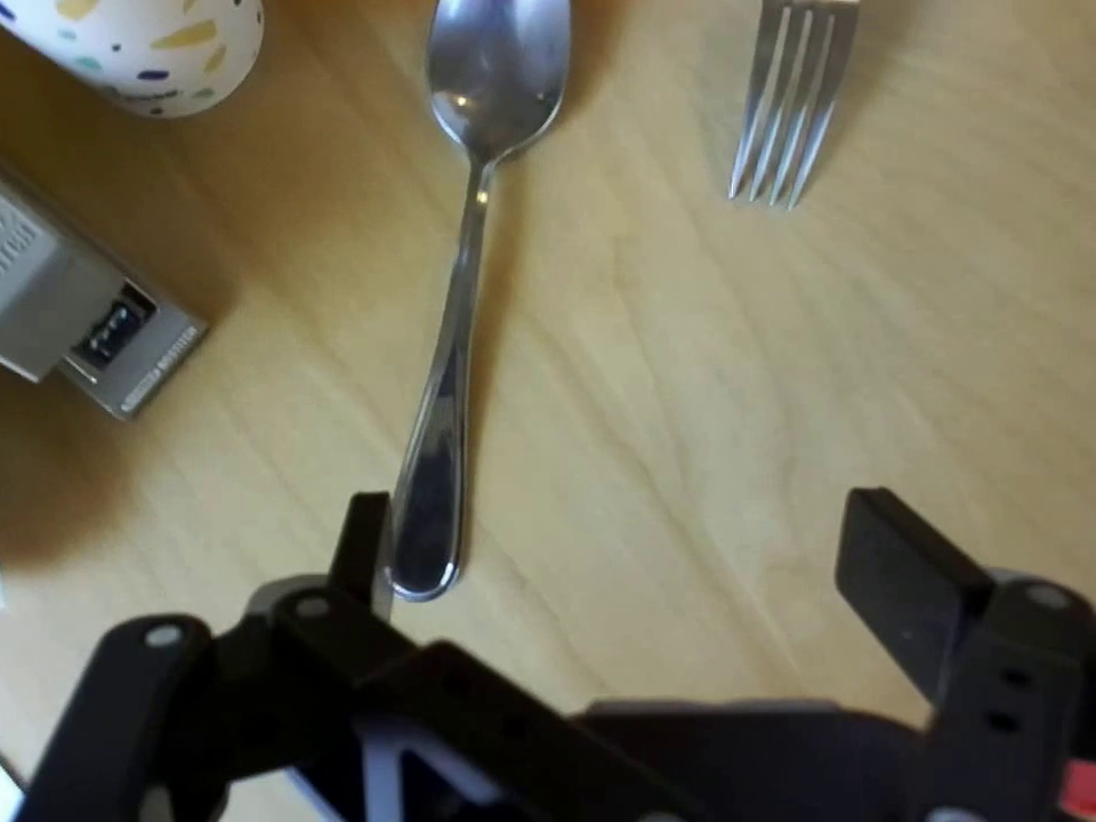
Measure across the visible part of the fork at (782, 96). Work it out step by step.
Real span ~ 2.6 cm
Edges: (747, 90), (834, 106)
Span in pixels = sqrt((834 - 747)**2 + (106 - 90)**2) = 88 px
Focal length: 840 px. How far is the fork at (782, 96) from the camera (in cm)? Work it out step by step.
Distance = focal length * real span / span in pixels = 840 * 2.6 / 88 = 24.8 cm
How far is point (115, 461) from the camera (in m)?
0.245
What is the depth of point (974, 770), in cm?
7.6
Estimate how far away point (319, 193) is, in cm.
25.2
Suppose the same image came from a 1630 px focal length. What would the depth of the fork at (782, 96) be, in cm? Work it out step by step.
Distance = focal length * real span / span in pixels = 1630 * 2.6 / 88 = 48.2 cm
